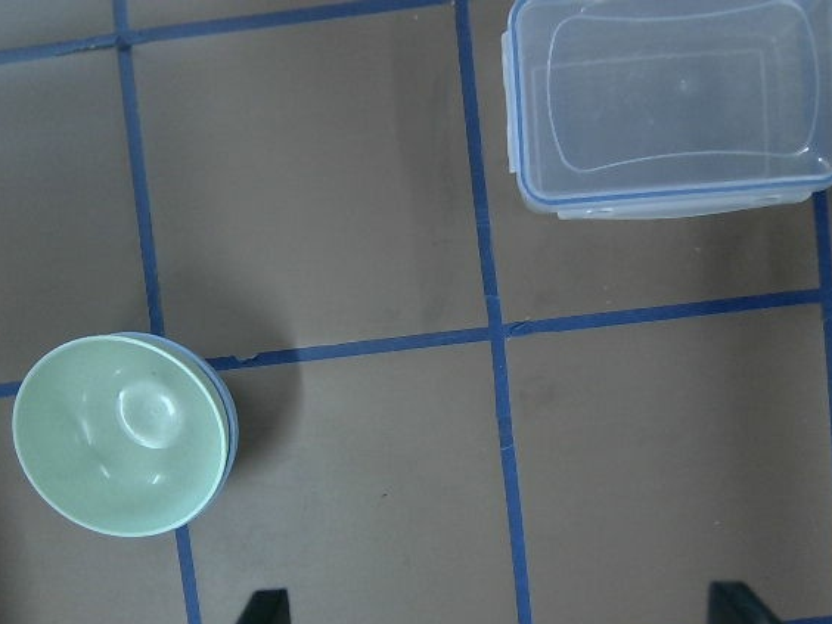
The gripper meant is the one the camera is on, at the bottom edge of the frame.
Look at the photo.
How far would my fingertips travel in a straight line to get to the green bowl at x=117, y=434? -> Approximately 0.410 meters.
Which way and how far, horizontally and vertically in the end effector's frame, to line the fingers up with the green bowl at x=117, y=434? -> Left: 0.248 meters; down: 0.032 meters.
